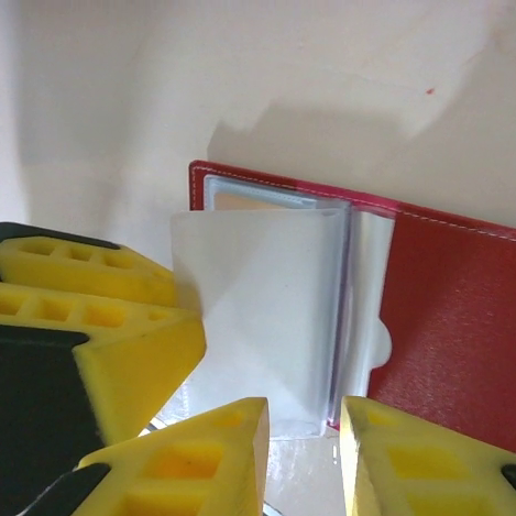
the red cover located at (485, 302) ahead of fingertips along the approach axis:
4.0 centimetres
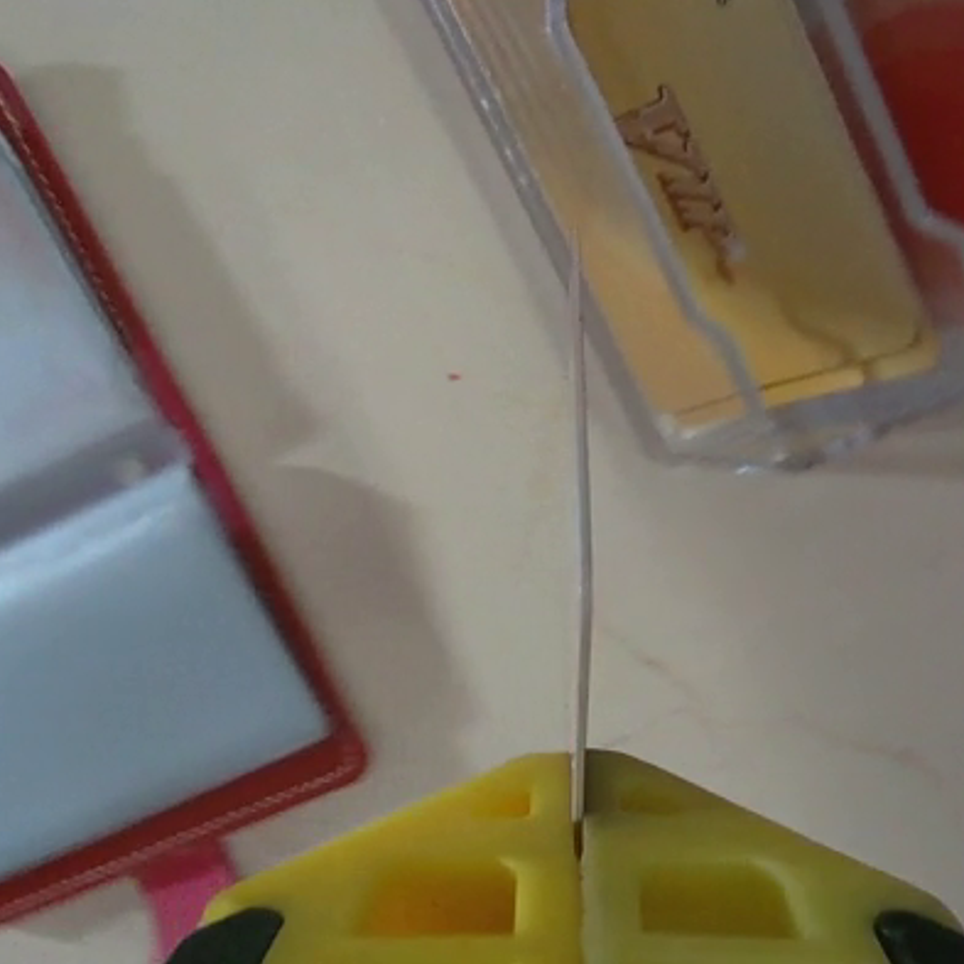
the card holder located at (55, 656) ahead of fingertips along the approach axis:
8.5 centimetres
